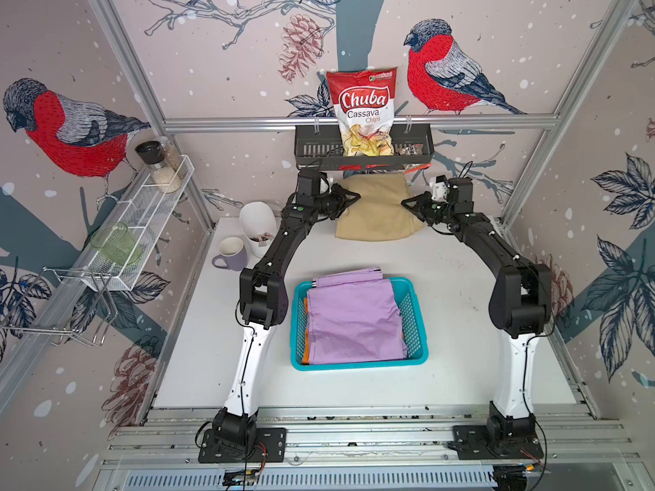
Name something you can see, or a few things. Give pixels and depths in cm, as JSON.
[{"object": "green glass cup", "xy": [116, 239], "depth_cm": 70.0}, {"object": "black lid spice jar", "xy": [153, 153], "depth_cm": 79.8}, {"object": "purple ceramic mug", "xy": [232, 249], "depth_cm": 106.8}, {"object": "glass jar on shelf", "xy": [168, 178], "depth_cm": 84.2}, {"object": "red Chuba chips bag", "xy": [364, 99], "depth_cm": 81.4}, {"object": "white wire shelf", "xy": [117, 259], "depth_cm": 68.3}]
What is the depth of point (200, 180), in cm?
113.5
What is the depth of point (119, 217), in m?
0.75
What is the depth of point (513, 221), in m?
1.24
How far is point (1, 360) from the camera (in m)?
0.53
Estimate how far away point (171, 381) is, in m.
0.87
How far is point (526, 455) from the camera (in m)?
0.73
